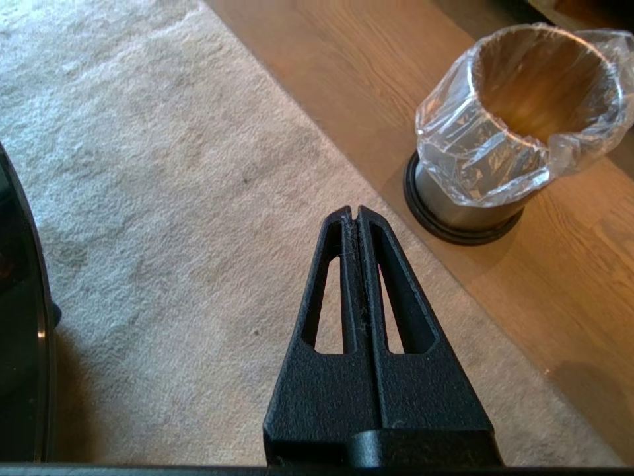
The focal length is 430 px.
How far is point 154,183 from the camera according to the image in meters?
0.817

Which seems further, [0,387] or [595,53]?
[595,53]

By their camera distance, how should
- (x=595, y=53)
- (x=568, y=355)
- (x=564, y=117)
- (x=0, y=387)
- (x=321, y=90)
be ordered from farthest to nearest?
(x=321, y=90) → (x=568, y=355) → (x=564, y=117) → (x=595, y=53) → (x=0, y=387)

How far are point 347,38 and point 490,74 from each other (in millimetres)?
444

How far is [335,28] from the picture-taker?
97.6 centimetres

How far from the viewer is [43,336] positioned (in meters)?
0.297

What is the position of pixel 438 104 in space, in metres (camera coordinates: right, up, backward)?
(0.161, 0.177, -0.573)

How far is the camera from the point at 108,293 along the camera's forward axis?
740 millimetres

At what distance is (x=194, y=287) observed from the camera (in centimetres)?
74.9

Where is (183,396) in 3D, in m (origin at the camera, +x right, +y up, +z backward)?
(-0.215, -0.255, -0.685)

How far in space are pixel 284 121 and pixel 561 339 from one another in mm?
654

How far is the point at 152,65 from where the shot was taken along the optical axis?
915 millimetres

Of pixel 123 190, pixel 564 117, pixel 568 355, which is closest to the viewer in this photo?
pixel 564 117

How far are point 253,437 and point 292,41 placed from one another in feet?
2.624

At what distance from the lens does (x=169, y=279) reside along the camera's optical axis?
0.752 metres

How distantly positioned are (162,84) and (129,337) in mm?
517

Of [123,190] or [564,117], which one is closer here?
[564,117]

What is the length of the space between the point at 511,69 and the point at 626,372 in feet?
1.790

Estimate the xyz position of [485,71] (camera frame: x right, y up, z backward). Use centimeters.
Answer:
(23.5, 23.2, -60.2)

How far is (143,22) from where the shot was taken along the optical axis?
95.6cm

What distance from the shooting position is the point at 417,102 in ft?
3.003

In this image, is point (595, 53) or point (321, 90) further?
point (321, 90)

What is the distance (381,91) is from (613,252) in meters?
0.553
